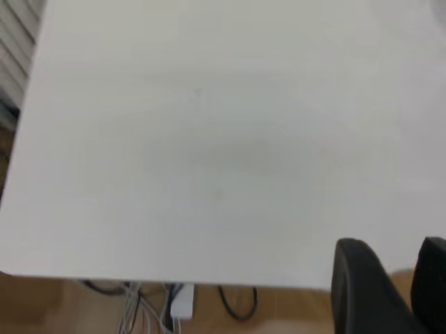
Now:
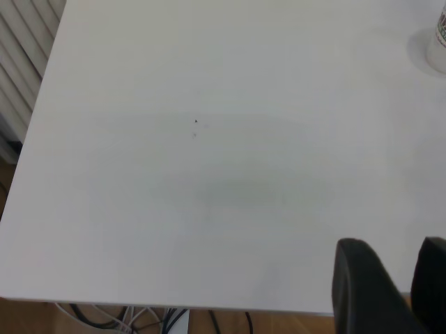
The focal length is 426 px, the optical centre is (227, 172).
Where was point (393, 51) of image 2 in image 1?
[406, 14]
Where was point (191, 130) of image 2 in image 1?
[194, 101]
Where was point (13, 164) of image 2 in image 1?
[12, 131]
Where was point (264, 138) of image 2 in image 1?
[270, 109]
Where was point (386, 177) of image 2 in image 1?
[396, 149]
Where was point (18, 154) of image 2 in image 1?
[17, 119]
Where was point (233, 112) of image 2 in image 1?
[237, 81]
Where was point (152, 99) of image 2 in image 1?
[153, 69]
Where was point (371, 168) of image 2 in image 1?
[381, 139]
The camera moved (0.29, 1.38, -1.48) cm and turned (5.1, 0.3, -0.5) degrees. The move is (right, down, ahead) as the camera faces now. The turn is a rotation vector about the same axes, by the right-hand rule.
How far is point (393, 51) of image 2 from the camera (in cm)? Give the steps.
Same point in image 1: (406, 14)
Lens distortion: small
With the camera's turn undone = (406, 14) rotated by (-5.1, -0.3, 0.5) degrees = (400, 58)
Shift in x = 400 - 393 = 7 px, too small to triangulate
Estimated depth: about 60.8 cm
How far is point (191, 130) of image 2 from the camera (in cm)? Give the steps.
Same point in image 1: (194, 101)
Lens distortion: small
With the camera's turn undone = (194, 101) rotated by (-5.1, -0.3, 0.5) degrees = (193, 139)
Shift in y = 139 - 130 = 9 px, too small to triangulate
Estimated depth: about 55.5 cm
